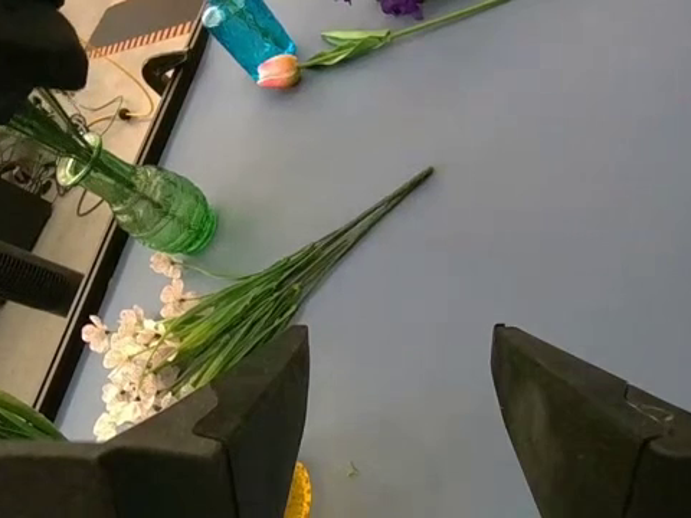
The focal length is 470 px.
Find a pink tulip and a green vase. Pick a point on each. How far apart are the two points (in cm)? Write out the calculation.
Pink tulip: at (277, 71), depth ~ 47.8 cm
Green vase: at (161, 210), depth ~ 41.0 cm
Gap in the image plane ~ 17.6 cm
Depth gap = 47.8 - 41.0 = 6.8 cm
Distance = sqrt(gap in the image plane**2 + depth gap**2) = sqrt(17.6**2 + 6.8**2) = 18.9 cm
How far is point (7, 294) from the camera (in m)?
1.221
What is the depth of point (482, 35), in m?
0.398
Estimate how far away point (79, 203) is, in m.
2.391
